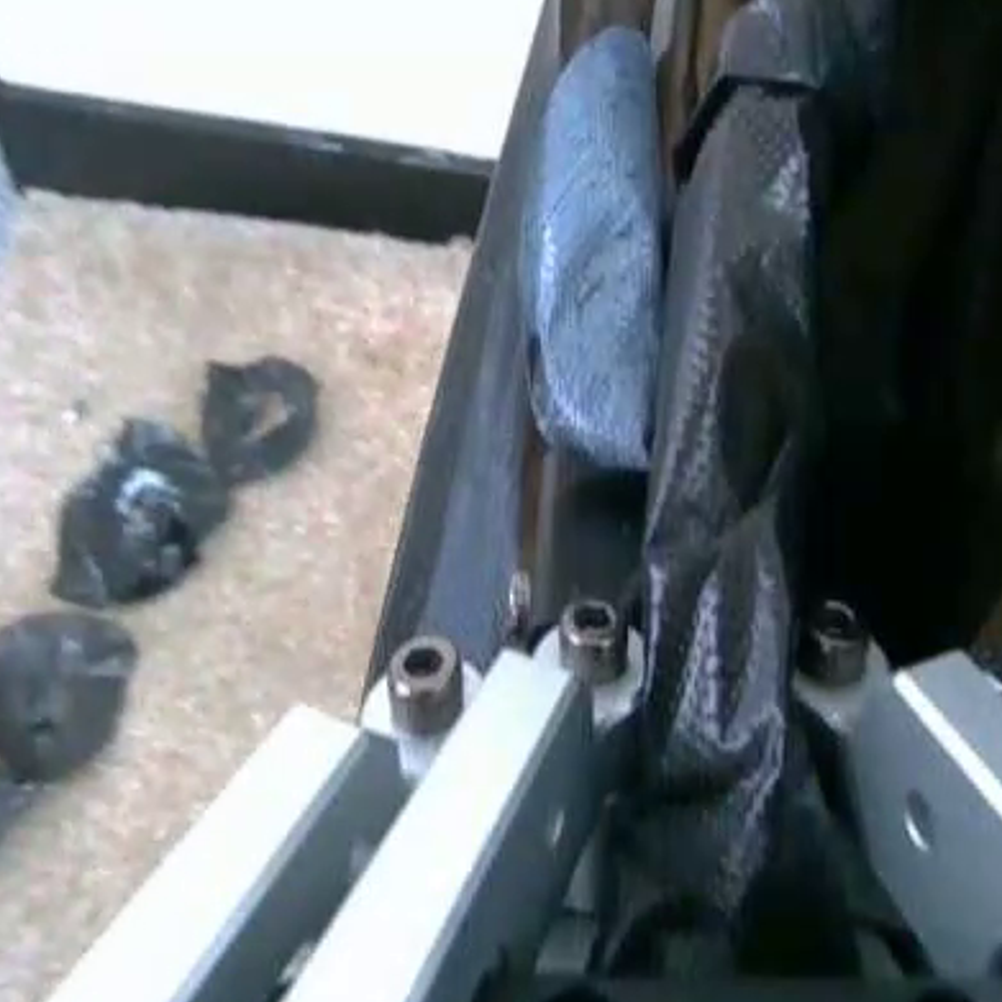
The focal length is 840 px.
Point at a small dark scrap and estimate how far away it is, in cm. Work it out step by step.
Pixel: (254, 406)
Edge pixels: (203, 421), (316, 421)
Span in the image = 316 - 203 = 113 px
Physical span ~ 5.9 cm
Depth = focal length * physical span / span in the image = 840 * 5.9 / 113 = 43.9 cm
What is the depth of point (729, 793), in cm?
8.9
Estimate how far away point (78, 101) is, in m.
0.471
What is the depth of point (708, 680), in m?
0.092
